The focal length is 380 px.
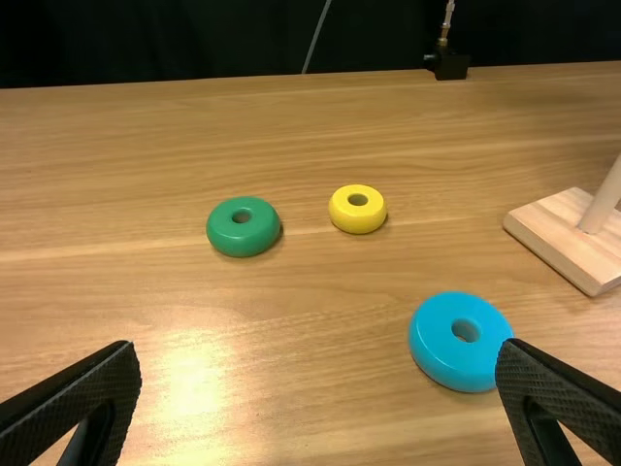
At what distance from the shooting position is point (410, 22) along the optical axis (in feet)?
1.930

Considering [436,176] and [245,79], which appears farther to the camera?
[245,79]

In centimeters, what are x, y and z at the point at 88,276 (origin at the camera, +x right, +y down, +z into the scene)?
(-16.6, 3.3, 27.8)

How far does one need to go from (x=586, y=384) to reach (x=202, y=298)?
23.6 cm

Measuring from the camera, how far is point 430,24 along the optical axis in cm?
59.1

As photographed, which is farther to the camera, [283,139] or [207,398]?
[283,139]

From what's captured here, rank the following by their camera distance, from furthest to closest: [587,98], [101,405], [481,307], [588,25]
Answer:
[588,25], [587,98], [481,307], [101,405]

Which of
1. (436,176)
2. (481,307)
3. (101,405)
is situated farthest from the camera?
(436,176)

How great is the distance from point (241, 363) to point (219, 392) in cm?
2.0

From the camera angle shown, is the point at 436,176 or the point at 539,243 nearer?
the point at 539,243

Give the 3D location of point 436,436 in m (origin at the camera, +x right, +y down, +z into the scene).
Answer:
(0.064, 0.107, 0.196)

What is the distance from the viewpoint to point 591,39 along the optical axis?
0.662 m

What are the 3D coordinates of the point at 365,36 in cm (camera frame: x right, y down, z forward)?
(8.0, -30.4, 58.8)

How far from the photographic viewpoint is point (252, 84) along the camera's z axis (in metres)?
0.548

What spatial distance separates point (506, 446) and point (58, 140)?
1.659 feet

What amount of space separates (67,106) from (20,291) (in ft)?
1.084

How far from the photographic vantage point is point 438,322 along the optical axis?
0.741 ft

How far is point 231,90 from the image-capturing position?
0.532m

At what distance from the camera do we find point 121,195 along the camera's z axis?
0.352m

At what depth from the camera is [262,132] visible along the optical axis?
0.442 m

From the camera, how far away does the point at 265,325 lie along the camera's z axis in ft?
0.811

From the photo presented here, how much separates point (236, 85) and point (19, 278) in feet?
1.237
